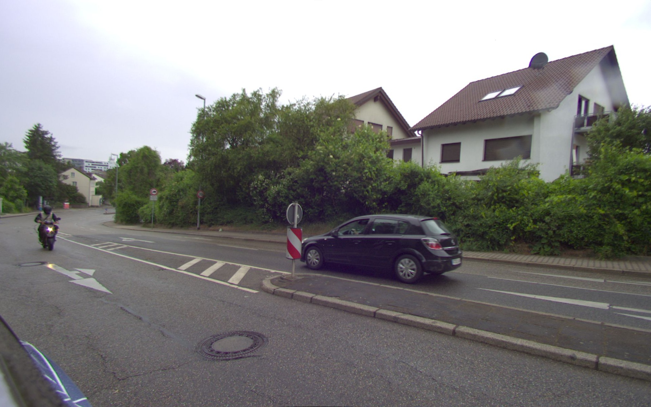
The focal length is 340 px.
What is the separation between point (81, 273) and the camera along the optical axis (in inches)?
320

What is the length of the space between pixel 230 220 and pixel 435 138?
1624 centimetres

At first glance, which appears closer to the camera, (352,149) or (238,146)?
(352,149)

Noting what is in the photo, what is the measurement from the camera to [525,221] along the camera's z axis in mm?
11878

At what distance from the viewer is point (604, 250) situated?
10547mm

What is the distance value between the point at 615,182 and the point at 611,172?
0.31 metres

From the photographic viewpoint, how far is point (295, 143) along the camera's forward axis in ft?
63.9

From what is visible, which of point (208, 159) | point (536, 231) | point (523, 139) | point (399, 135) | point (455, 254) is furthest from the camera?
point (399, 135)

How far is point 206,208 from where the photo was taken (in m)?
26.1

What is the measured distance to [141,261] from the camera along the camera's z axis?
9964 mm

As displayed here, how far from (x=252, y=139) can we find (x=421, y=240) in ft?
54.8

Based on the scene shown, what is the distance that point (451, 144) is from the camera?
24.3m

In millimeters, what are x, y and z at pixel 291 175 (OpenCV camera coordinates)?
(-1722, -1515, 19968)

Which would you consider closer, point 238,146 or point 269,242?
point 269,242

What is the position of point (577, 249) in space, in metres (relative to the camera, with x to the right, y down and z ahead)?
(8.46, 1.51, 11.13)

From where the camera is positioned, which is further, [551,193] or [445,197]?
[445,197]

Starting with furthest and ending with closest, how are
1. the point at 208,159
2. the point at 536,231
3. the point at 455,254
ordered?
the point at 208,159 > the point at 536,231 > the point at 455,254

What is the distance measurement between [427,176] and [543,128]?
342 inches

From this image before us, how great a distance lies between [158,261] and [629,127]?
56.9 feet

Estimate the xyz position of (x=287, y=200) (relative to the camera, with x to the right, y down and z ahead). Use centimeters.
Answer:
(-193, -8, 1954)

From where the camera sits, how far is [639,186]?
33.8 ft

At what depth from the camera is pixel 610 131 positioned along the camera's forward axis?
43.8 ft

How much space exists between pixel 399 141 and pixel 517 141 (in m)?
10.7
